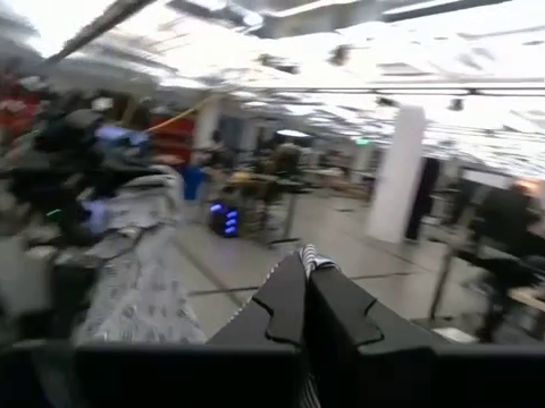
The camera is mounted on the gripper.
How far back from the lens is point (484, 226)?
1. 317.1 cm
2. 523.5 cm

1.

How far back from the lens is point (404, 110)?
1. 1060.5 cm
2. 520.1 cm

2.

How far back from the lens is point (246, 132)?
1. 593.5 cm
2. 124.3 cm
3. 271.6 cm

1.

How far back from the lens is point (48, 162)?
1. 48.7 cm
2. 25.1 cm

1.

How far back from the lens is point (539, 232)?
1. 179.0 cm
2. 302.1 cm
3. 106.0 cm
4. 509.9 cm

2.

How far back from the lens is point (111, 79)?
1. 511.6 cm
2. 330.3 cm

1.

